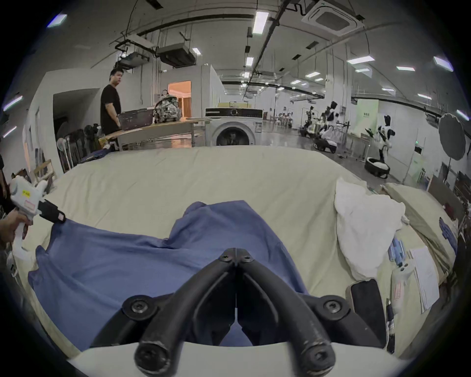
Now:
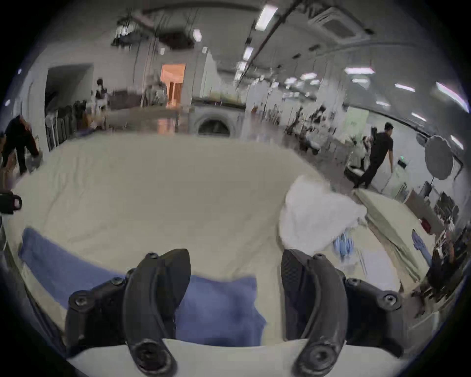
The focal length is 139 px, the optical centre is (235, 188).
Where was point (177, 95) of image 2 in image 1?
[187, 110]
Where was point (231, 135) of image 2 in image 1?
[251, 143]
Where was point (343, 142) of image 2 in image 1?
[359, 135]
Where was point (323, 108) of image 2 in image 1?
[334, 104]
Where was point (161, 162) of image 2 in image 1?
[187, 180]
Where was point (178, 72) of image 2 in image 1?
[185, 89]
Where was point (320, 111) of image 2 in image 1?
[332, 108]
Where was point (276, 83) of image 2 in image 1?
[281, 87]
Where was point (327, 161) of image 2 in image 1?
[346, 157]
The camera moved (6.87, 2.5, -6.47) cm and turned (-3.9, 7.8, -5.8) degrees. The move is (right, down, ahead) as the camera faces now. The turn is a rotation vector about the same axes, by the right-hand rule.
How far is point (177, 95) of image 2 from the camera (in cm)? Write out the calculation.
Same point in image 1: (187, 110)
Lens distortion: too large to triangulate
Estimated depth ≈ 496.8 cm
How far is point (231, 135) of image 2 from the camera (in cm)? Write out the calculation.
Same point in image 1: (251, 143)
Lens distortion: small
Without the rotation = (251, 143) rotated by (3.9, -7.8, 5.8) degrees = (237, 134)
Shift in x = 237 - 231 = 6 px, too small to triangulate
Estimated depth ≈ 147.0 cm
